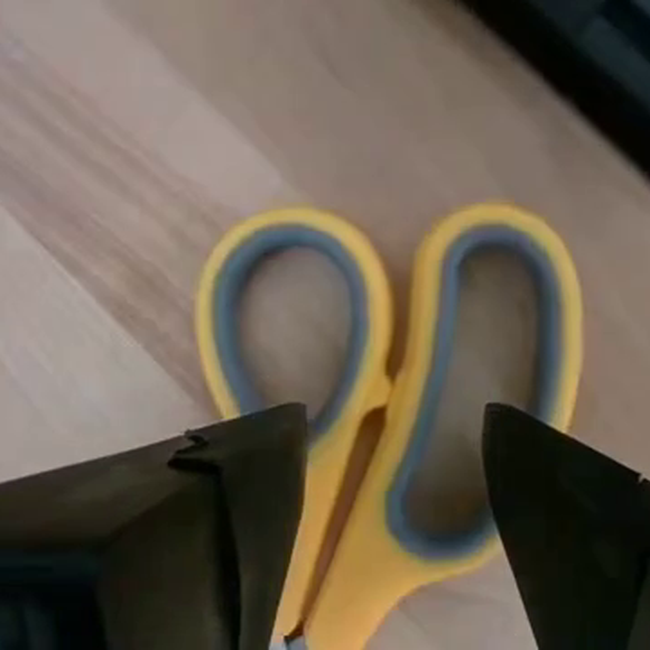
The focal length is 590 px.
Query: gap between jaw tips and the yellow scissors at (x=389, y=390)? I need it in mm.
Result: 8 millimetres
